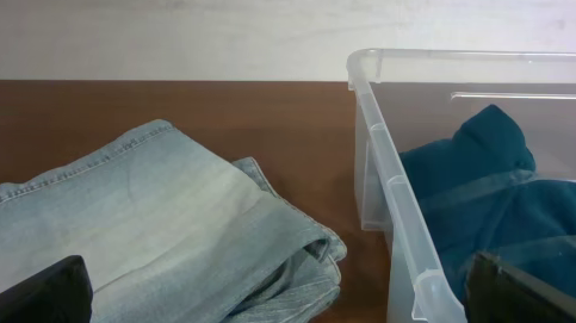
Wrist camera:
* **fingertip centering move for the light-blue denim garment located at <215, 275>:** 4.2 centimeters to the left, 11.4 centimeters down
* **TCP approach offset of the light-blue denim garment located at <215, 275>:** 11.1 centimeters
